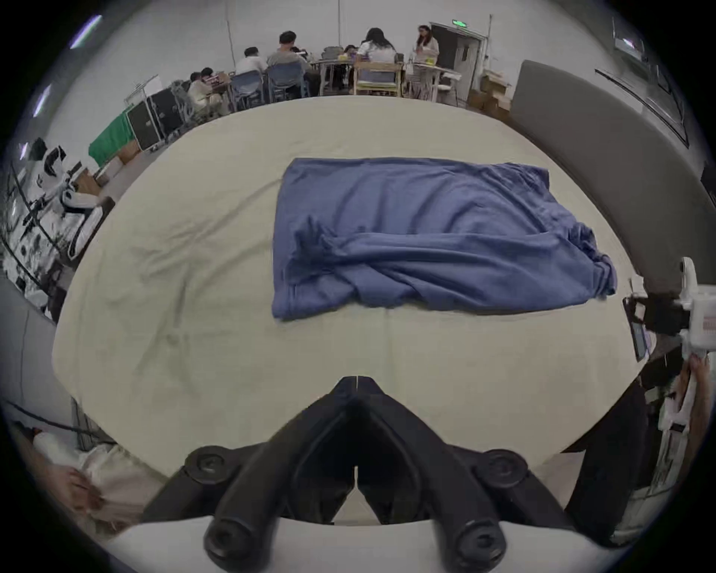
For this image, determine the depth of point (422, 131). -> 525 millimeters.
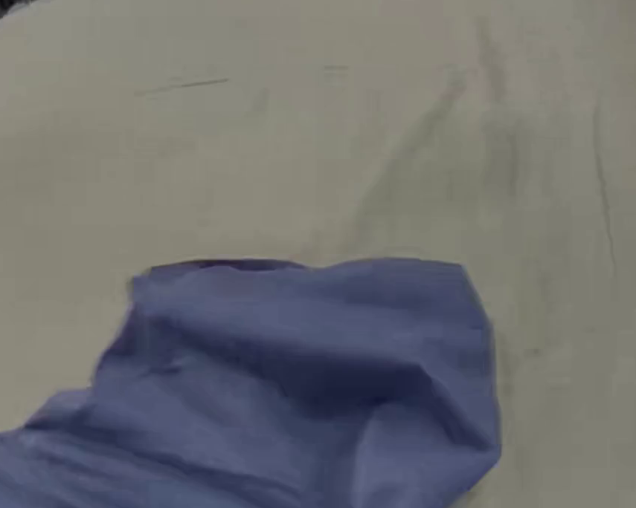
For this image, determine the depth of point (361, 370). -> 178 millimeters.
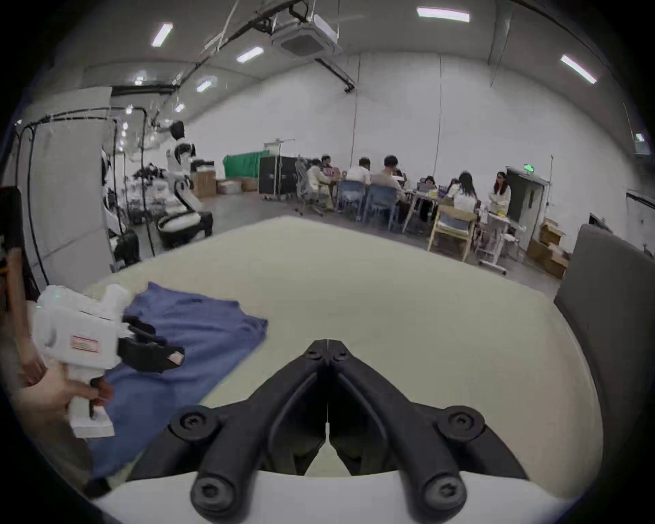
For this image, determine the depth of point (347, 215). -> 4119 millimeters.
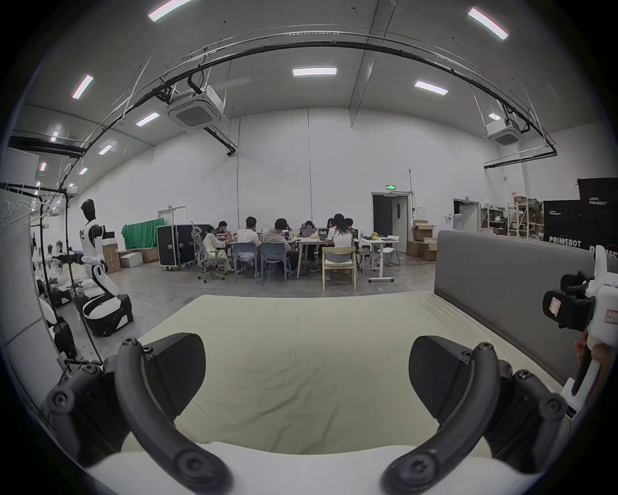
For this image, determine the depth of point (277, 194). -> 5941 millimeters.
